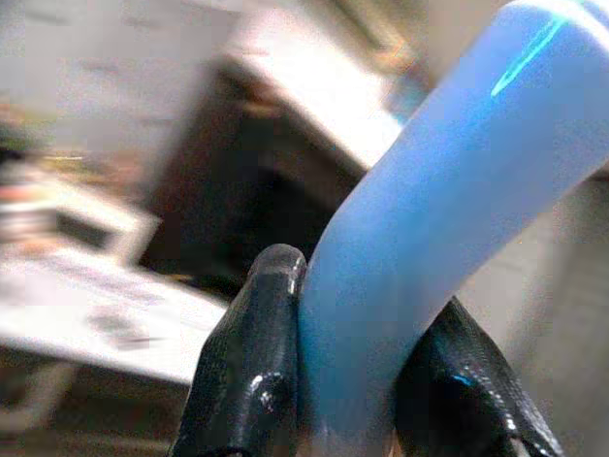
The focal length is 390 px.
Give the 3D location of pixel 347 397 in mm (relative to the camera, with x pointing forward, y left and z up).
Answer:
(66, -7, -28)

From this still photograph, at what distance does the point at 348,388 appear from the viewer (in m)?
0.07

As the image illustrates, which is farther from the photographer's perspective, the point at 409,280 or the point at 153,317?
the point at 153,317

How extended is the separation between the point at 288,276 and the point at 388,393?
0.087 ft

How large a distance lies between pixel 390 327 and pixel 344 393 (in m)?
0.01

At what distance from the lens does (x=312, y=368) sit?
0.215ft

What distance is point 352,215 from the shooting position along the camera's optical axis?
0.06 metres

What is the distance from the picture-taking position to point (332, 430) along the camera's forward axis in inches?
2.71

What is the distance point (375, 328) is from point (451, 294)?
0.044ft

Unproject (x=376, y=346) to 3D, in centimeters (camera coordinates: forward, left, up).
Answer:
(6.2, -1.1, -1.9)

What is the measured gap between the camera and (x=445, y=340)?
0.201 ft

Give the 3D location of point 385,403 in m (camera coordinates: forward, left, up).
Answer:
(0.068, -0.014, -0.030)

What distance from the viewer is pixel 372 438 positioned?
0.233 feet

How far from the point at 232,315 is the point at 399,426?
0.04 m

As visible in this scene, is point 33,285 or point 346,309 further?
point 33,285

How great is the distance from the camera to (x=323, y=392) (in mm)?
66

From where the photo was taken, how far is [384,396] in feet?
0.22

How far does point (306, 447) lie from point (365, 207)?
0.04 m

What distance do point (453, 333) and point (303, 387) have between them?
1.04 inches

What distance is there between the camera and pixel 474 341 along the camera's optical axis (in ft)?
0.20
